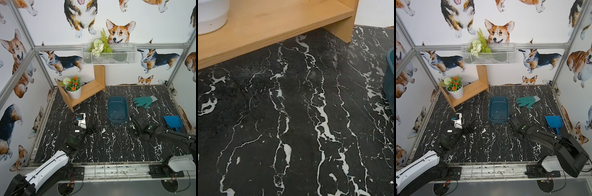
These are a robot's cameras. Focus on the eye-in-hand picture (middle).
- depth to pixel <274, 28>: 346 mm.
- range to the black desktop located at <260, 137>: 303 mm.
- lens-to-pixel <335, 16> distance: 395 mm.
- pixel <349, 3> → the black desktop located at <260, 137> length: 292 mm.
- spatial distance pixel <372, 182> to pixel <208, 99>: 244 mm.
